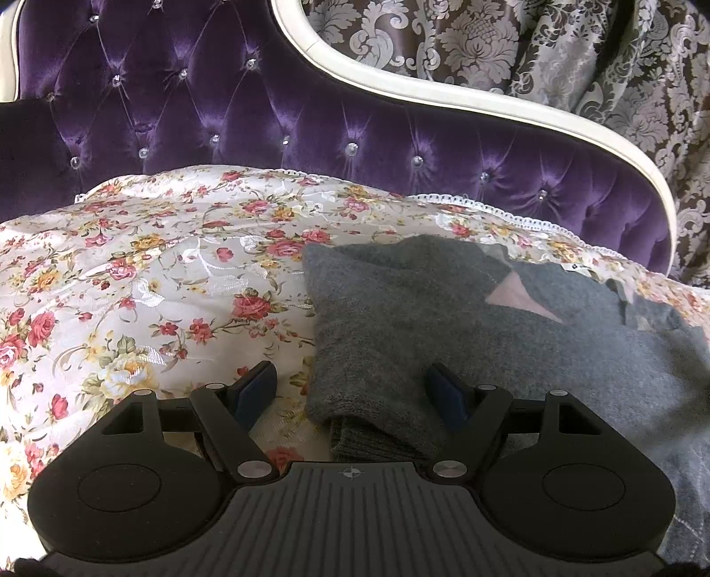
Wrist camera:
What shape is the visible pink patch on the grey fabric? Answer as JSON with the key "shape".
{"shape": "triangle"}

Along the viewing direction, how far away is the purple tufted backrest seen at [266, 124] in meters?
roughly 0.389 metres

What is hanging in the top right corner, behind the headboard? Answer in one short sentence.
It is a patterned curtain.

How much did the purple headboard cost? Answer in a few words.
Can't tell from the photo.

